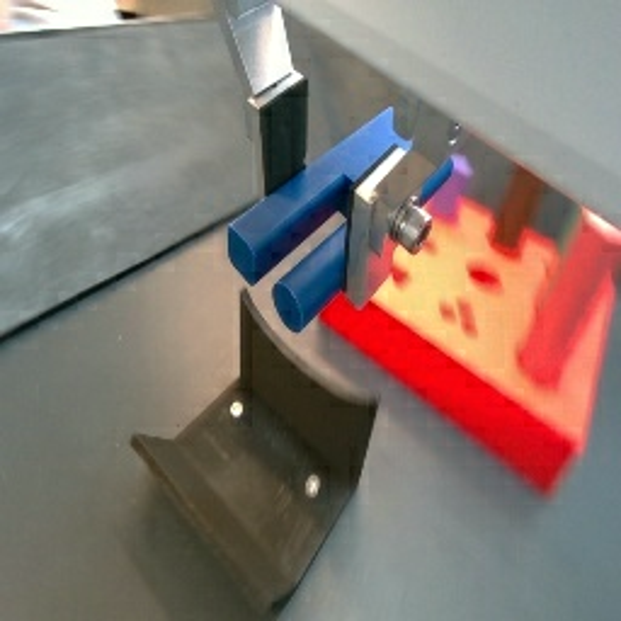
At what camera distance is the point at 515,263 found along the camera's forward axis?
1.338 feet

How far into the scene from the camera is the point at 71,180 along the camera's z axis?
38.0 centimetres

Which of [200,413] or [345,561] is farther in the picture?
[200,413]

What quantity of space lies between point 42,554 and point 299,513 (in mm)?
161

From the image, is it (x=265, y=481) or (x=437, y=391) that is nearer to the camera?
(x=265, y=481)

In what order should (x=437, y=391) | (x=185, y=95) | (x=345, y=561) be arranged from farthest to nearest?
(x=185, y=95), (x=437, y=391), (x=345, y=561)

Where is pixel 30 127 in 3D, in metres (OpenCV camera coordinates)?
(-0.267, -0.135, 0.367)

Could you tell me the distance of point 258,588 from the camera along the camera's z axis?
198 mm

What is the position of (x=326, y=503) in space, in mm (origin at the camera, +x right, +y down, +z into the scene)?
(16, 101, 264)

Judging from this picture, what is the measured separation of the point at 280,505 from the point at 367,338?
5.89 inches

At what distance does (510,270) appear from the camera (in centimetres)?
39.7

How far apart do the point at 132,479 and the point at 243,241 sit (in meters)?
0.200

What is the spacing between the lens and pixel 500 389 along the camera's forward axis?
0.289m

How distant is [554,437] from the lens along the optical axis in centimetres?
27.3

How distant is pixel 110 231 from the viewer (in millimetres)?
394

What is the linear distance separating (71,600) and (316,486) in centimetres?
15.5

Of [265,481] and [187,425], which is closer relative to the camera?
[265,481]

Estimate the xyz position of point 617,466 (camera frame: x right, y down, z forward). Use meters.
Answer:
(0.266, 0.100, 0.318)

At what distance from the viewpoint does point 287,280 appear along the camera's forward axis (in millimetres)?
127

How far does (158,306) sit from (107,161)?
0.139 meters

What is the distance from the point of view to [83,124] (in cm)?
39.9

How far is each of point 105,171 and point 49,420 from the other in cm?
21.2

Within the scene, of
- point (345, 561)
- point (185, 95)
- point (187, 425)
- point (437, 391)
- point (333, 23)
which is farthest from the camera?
point (185, 95)
